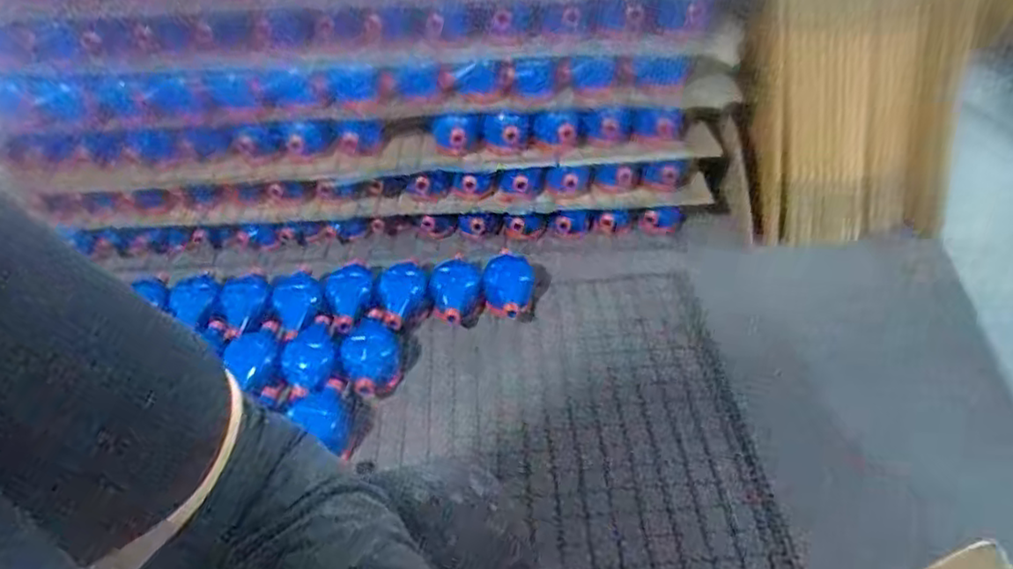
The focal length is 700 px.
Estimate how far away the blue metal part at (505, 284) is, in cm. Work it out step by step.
Edge pixels: (509, 252), (509, 317)
True size ≈ 11.2 cm
Size in the image = 317 - 252 = 65 px
Depth = focal length * true size / size in the image = 700 * 11.2 / 65 = 120.6 cm
